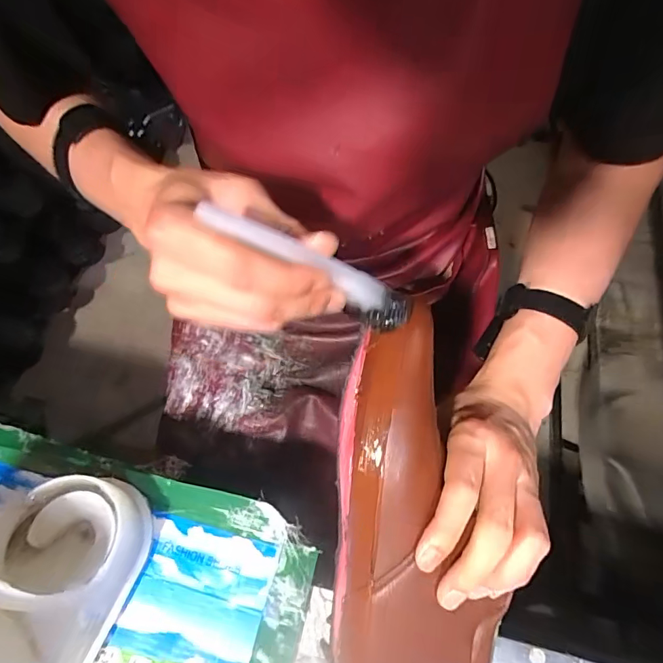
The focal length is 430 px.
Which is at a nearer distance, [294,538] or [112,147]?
[112,147]

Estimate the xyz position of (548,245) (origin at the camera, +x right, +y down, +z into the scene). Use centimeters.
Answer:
(19.4, -7.8, 38.4)

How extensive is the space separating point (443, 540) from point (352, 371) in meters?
0.118

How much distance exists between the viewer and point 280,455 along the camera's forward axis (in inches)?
19.98

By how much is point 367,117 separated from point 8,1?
0.227 m

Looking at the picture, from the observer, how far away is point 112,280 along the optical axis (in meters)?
1.366

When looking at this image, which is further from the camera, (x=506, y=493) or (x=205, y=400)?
(x=205, y=400)

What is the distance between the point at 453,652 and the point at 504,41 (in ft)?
1.181

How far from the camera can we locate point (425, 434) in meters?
0.260

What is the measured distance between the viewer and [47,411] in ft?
3.721

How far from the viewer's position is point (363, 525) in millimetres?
253

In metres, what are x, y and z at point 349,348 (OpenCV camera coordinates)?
(0.021, 0.019, 0.501)

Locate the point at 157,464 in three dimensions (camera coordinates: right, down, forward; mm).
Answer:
(-164, 126, 403)

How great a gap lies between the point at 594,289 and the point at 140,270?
1.320 metres

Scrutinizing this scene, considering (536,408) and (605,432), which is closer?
(536,408)

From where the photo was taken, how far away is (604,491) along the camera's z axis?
710 millimetres

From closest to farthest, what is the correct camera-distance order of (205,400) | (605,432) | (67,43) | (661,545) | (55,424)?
(67,43)
(205,400)
(661,545)
(605,432)
(55,424)

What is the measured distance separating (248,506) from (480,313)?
344 mm

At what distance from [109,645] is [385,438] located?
27.1 centimetres

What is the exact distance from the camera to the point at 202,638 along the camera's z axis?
322 mm

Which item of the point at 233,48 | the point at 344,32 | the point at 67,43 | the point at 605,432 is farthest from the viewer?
the point at 605,432

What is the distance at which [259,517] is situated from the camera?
0.347 metres

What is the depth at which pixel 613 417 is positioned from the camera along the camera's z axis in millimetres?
750
